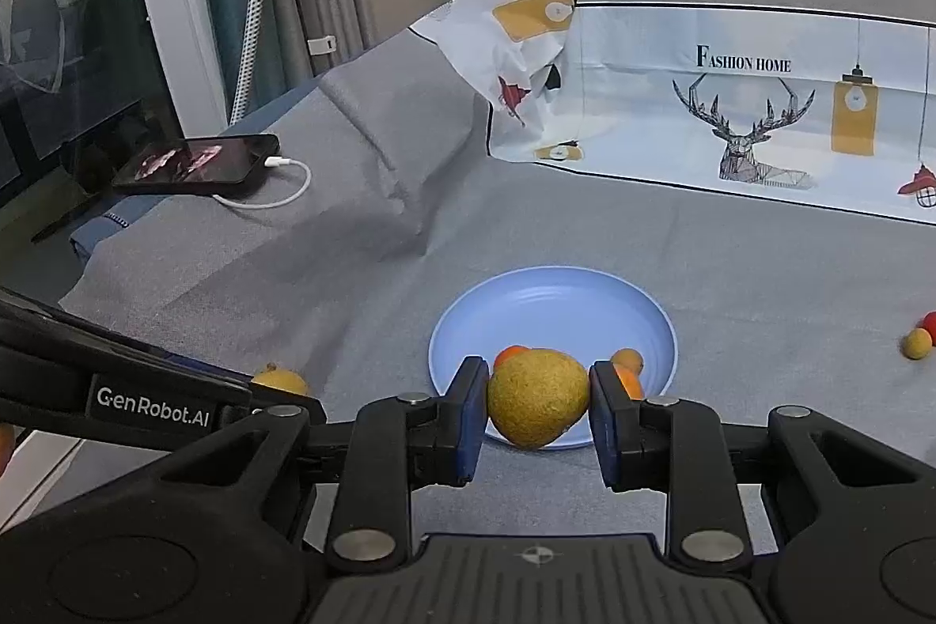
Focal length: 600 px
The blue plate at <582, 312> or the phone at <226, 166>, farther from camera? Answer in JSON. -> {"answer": "blue plate"}
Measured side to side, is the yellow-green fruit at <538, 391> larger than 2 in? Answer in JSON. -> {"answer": false}
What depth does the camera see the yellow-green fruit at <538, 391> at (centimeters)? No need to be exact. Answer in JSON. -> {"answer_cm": 13}
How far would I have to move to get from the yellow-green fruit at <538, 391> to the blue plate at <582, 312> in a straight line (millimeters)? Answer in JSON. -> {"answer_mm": 391}
